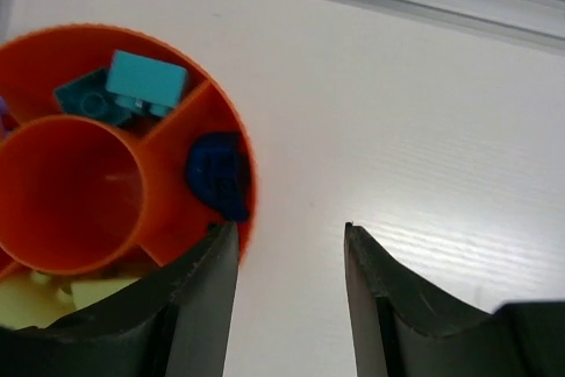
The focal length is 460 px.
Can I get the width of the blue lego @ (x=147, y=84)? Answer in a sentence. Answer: To grasp the blue lego @ (x=147, y=84), the gripper must open about 33 mm.
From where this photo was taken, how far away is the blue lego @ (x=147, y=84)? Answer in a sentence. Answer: Relative to the camera, the blue lego @ (x=147, y=84) sits at a depth of 202 mm.
